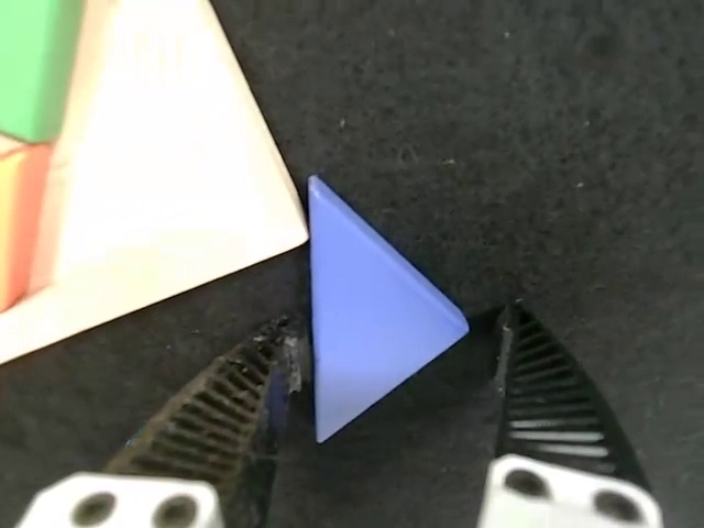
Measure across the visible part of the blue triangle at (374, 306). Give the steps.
Real span: about 3.3 cm
Edges: (313, 309), (454, 304)
Span in pixels = sqrt((454 - 313)^2 + (309 - 304)^2) = 141 px
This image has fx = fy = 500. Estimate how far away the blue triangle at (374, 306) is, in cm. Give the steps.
Distance = focal length * real span / span in pixels = 500 * 3.3 / 141 = 11.7 cm
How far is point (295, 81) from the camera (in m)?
0.098
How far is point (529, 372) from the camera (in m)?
0.099
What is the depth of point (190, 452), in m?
0.084
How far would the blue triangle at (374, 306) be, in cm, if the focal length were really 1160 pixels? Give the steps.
Distance = focal length * real span / span in pixels = 1160 * 3.3 / 141 = 27.1 cm
